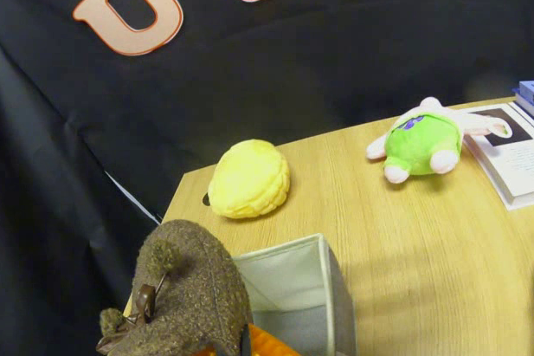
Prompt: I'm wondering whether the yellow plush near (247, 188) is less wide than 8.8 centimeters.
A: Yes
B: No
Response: B

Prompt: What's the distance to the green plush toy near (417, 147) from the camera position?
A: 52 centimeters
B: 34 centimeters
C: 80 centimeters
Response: B

